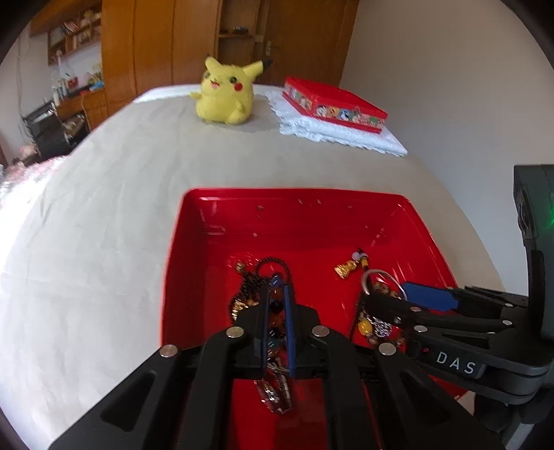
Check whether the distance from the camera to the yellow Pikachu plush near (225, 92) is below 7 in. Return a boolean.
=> False
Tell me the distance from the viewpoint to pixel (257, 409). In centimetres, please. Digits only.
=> 12.7
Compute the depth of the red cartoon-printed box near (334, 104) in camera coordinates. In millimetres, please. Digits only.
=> 449
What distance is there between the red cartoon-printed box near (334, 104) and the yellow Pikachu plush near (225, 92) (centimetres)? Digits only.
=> 25.5
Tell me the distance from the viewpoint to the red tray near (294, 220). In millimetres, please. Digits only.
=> 238
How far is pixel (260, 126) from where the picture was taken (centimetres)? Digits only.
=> 45.5
